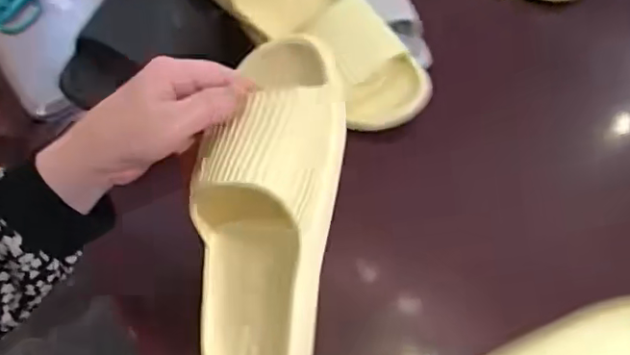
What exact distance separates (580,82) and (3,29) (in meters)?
0.860

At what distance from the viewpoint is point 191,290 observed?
54.3cm

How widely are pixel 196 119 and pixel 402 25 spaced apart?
361mm

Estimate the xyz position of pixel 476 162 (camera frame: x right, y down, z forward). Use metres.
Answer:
(0.296, -0.026, 1.129)

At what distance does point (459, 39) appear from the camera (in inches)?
37.80

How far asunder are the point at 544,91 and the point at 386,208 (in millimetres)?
350

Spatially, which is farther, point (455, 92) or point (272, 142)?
point (455, 92)

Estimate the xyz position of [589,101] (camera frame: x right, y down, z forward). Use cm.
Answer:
(44.4, -12.1, 102.6)

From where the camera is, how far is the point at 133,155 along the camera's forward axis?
361mm

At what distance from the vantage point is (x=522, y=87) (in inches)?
40.23

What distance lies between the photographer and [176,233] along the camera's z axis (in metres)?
0.526

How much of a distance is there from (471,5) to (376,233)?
492 millimetres

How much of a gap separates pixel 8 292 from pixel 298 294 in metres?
0.202

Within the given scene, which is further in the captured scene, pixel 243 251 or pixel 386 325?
pixel 386 325

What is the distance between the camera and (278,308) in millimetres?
391

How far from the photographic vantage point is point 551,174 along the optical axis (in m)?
1.118

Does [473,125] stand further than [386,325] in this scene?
No

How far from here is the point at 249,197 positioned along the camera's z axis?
1.150 ft

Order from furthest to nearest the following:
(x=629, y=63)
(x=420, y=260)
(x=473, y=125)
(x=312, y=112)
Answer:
(x=420, y=260) → (x=473, y=125) → (x=629, y=63) → (x=312, y=112)

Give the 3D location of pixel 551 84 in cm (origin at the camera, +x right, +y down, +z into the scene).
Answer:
(37.9, -14.8, 101.1)

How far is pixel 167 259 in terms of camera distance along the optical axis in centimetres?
53.0

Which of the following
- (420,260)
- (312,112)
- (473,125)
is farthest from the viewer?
(420,260)

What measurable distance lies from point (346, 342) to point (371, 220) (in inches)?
10.53
